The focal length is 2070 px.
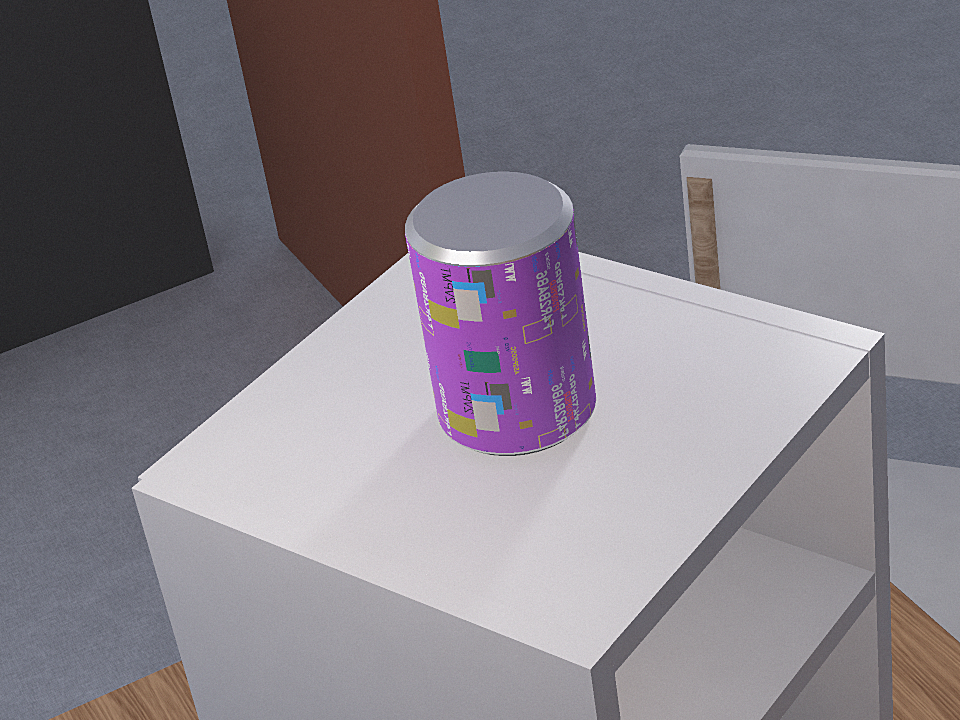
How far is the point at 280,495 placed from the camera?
3.069 feet

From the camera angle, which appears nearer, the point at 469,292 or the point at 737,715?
the point at 469,292

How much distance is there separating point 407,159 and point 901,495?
101.2 centimetres

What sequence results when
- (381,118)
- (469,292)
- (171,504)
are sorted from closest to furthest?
(469,292), (171,504), (381,118)

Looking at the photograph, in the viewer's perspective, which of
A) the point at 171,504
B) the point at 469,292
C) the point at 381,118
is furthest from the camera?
the point at 381,118

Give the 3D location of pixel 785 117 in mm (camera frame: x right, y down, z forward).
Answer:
(580, -461, 3937)

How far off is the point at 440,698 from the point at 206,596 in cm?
13.7

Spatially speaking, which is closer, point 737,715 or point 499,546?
point 499,546

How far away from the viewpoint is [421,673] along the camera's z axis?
2.929 feet

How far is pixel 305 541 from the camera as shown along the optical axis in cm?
90.6

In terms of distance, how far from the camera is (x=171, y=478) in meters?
0.956

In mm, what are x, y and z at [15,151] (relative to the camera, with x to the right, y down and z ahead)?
(-773, -347, 3451)

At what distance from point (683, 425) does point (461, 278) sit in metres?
0.133

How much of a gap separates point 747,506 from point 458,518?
126mm

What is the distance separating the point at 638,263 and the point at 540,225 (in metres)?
2.719

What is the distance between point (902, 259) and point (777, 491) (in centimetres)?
116.1

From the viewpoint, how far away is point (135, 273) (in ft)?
12.038

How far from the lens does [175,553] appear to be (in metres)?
0.963

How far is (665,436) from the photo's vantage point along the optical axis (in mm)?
934

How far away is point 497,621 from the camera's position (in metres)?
0.848

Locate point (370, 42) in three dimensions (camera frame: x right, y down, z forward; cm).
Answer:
(-15.6, -45.3, 295.6)

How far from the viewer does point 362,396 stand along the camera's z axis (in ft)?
3.248
